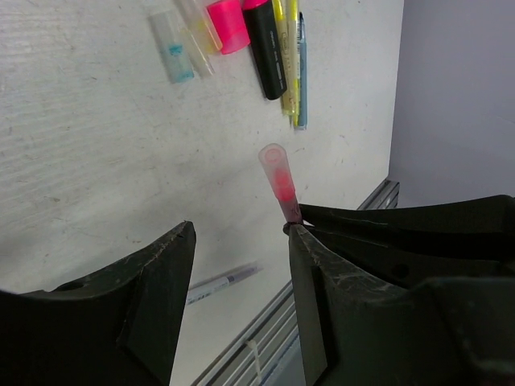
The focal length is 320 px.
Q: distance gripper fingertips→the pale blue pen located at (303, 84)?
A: 20.5 centimetres
